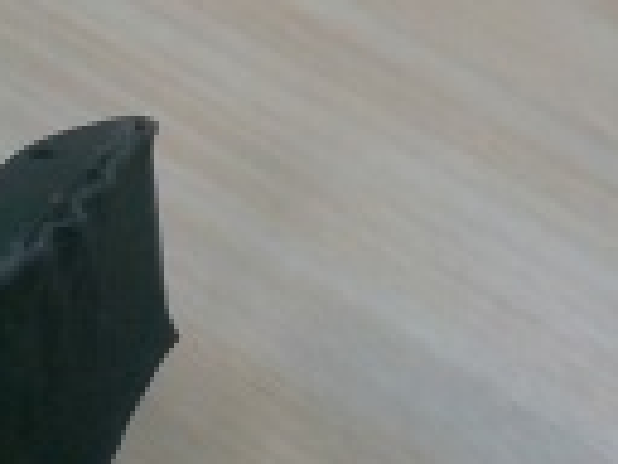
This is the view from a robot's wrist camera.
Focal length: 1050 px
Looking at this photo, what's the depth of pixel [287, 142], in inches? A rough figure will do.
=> ~5 inches
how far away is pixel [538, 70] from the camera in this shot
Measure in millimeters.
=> ~134 millimeters
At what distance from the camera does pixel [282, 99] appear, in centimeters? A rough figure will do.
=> ~14 centimeters
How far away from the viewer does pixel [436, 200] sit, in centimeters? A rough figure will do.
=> ~13 centimeters
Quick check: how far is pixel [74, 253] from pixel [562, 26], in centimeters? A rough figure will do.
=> ~8 centimeters
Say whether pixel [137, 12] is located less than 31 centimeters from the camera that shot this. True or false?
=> true
